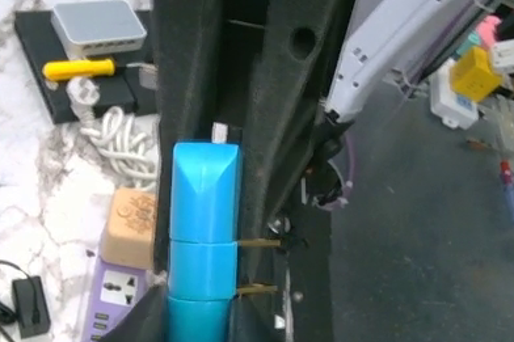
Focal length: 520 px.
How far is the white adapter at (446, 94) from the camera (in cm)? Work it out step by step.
True size ≈ 11.5 cm
Opposite edges: (435, 71), (464, 128)
Size in the image = √((464 − 435)² + (128 − 71)²) = 64 px
Distance = focal length × true size ÷ size in the image = 520 × 11.5 ÷ 64 = 93.4 cm
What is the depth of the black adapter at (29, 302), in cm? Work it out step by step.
True size ≈ 5.3 cm
Opposite edges: (24, 278), (36, 334)
Size in the image = √((36 − 24)² + (334 − 278)²) = 57 px
Distance = focal length × true size ÷ size in the image = 520 × 5.3 ÷ 57 = 48.4 cm
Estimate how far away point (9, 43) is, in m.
0.636
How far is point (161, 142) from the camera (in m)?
0.165
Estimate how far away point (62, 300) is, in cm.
51.4
